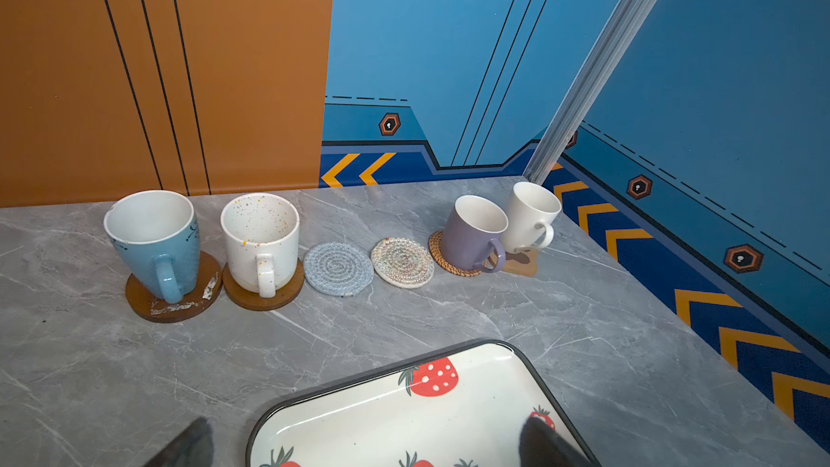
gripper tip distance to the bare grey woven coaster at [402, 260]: 43.2 cm.
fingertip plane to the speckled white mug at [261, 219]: 34.3 cm.
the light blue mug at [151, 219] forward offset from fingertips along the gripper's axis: 28.9 cm.
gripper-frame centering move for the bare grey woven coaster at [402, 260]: 6.2 cm to the right, 15.1 cm down.
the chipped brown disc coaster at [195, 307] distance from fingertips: 36.6 cm.
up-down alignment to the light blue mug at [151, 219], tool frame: 4.2 cm down.
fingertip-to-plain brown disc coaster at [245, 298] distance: 35.6 cm.
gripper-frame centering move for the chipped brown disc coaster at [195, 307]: 20.9 cm to the left, 14.2 cm down.
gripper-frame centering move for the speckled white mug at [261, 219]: 13.8 cm to the left, 6.3 cm down.
